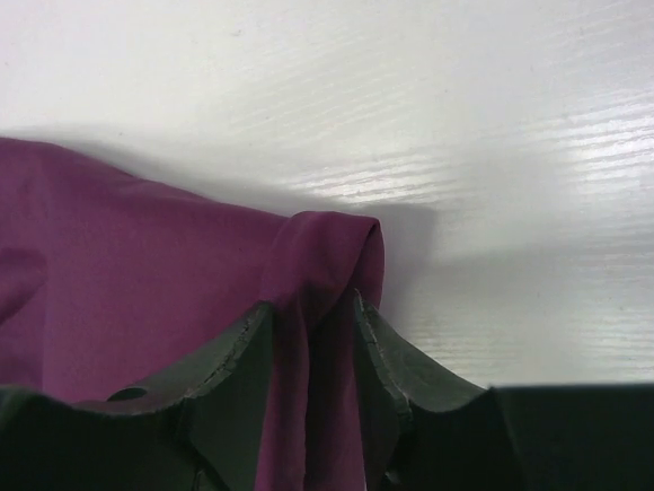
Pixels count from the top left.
the point at 555,329 range from camera (cm):
17.8
camera range to the point at 334,70 (cm):
20.2
Euclidean the point at 173,354–the point at 334,70 (cm):
15.8
lens-to-point at 413,19 distance (cm):
18.6
distance from camera to the point at 173,354 (cm):
22.3
distant one of the point at 356,96, the point at 117,190:
point at 117,190
range to the point at 521,190 (cm):
17.7
